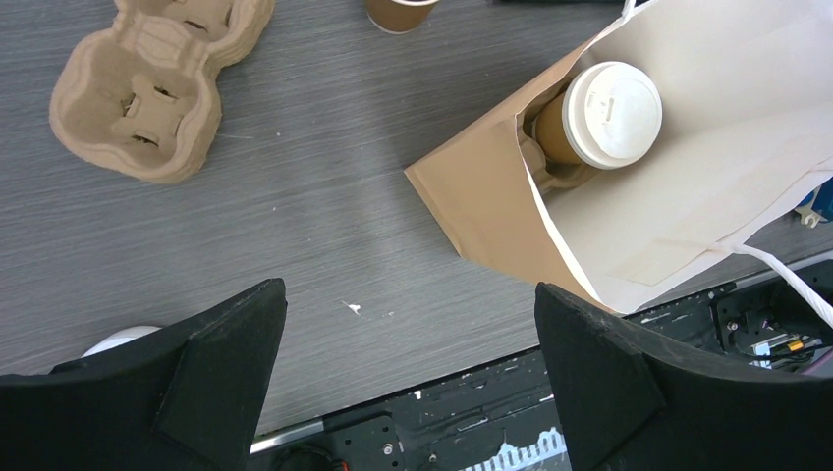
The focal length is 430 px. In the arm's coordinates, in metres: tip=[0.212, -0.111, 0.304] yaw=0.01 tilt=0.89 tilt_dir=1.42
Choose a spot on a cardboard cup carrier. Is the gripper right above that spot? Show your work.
Cardboard cup carrier: pixel (158, 79)
Spot straight below the gripper: (357, 255)
Gap right in the image ≈ -0.169 m
Gap up in the image ≈ 0.149 m
Image right, in the arm's axes = (cos(yaw), sin(yaw)) = (cos(0.01), sin(0.01)) = (1.000, 0.010)
Image up, in the arm's axes = (-sin(yaw), cos(yaw)) = (-0.010, 1.000)
Move = gap right × image right + gap up × image up = -0.169 × (1.000, 0.010) + 0.149 × (-0.010, 1.000) = (-0.170, 0.147) m
Goal = tip + move = (0.212, -0.111) + (-0.170, 0.147) = (0.042, 0.036) m
Distance to move = √((-0.170)² + 0.147²) = 0.225 m
Lined up (within 0.02 m)? 0.225 ≥ 0.02, so no
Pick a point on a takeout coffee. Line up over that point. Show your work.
Takeout coffee: pixel (600, 117)
Spot straight below the gripper: (357, 255)
Gap right in the image ≈ 0.190 m
Gap up in the image ≈ 0.118 m
Image right, in the arm's axes = (cos(yaw), sin(yaw)) = (cos(0.01), sin(0.01)) = (1.000, 0.010)
Image up, in the arm's axes = (-sin(yaw), cos(yaw)) = (-0.010, 1.000)
Move = gap right × image right + gap up × image up = 0.190 × (1.000, 0.010) + 0.118 × (-0.010, 1.000) = (0.189, 0.120) m
Goal = tip + move = (0.212, -0.111) + (0.189, 0.120) = (0.401, 0.009) m
Distance to move = √(0.189² + 0.120²) = 0.224 m
Lined up before the move (within 0.02 m)? 0.224 ≥ 0.02, so no
